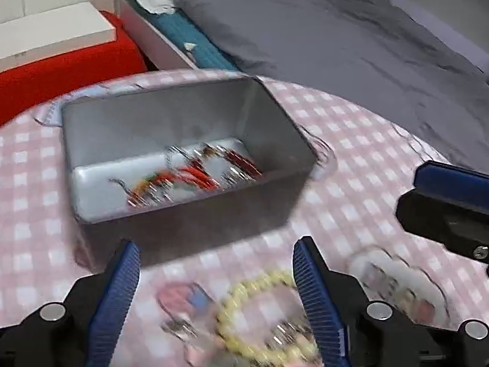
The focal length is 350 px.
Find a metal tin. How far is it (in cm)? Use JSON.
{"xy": [124, 133], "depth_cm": 24.2}
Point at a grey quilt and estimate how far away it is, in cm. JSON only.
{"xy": [324, 26], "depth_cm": 98.7}
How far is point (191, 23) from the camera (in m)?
1.031
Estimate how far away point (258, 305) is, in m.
0.199
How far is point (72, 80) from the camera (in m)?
1.022
